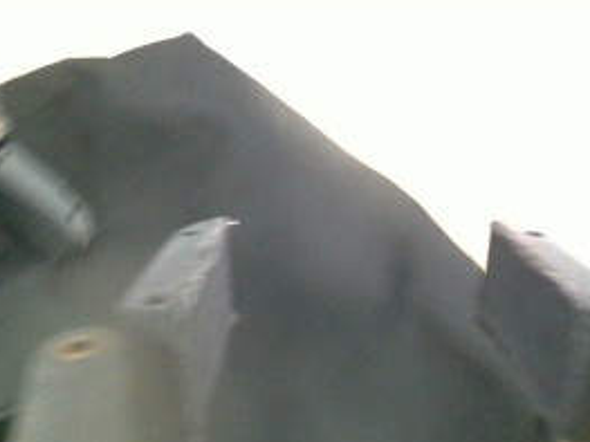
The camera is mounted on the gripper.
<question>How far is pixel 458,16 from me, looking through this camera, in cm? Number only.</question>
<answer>28.4</answer>
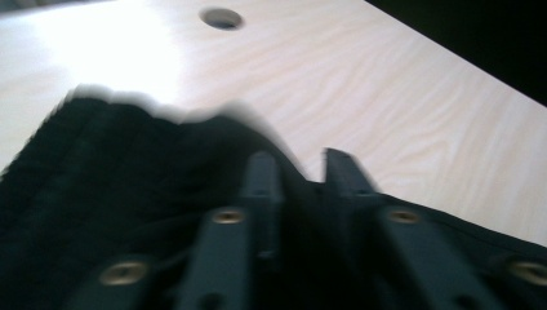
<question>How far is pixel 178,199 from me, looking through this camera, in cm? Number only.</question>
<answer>17.7</answer>
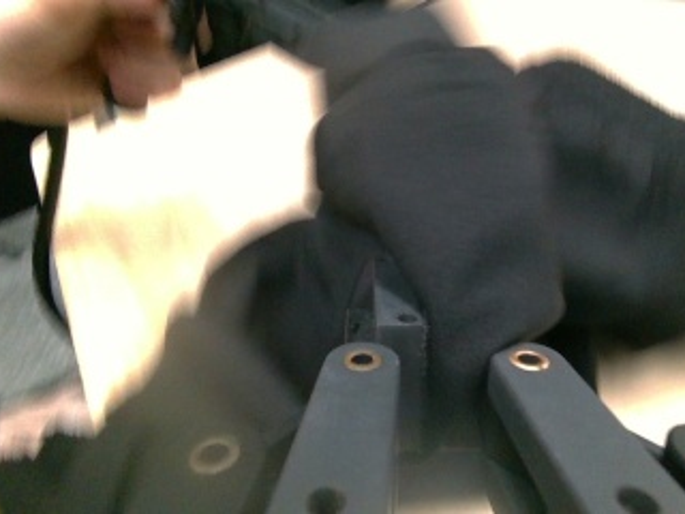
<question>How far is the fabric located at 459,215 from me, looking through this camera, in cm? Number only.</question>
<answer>10.4</answer>
